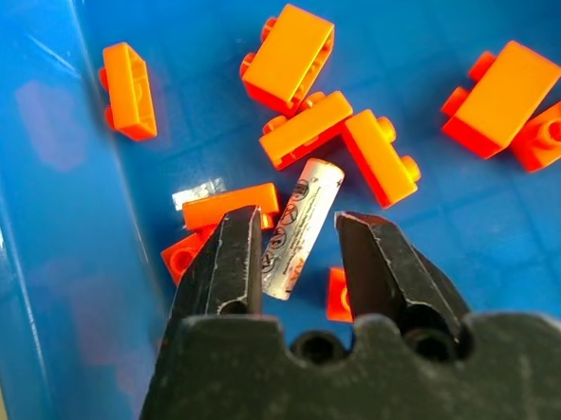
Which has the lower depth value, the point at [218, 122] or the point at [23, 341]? The point at [23, 341] is in front.
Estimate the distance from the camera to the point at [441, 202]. I'd estimate 12.9 cm.
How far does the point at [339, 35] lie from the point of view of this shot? The depth is 13.9 cm.
